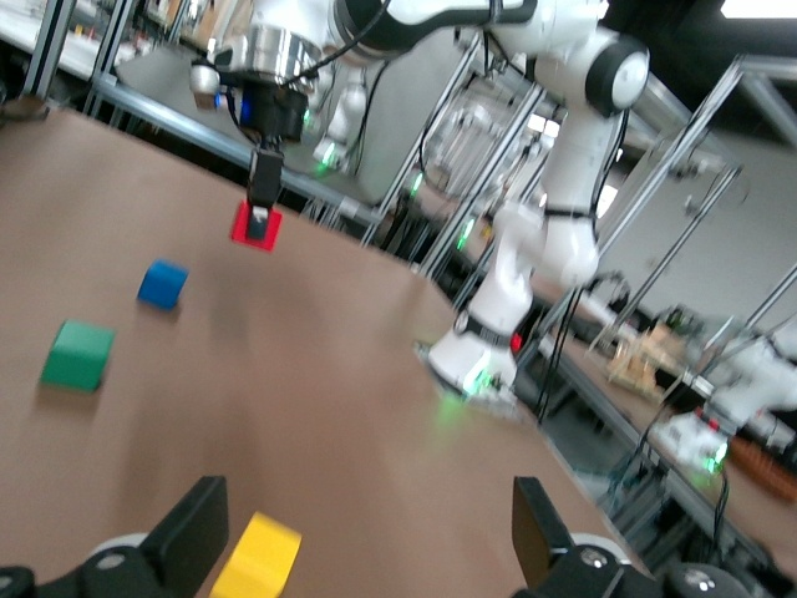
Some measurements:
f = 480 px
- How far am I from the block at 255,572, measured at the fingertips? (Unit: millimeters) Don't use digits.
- three hundred millimetres
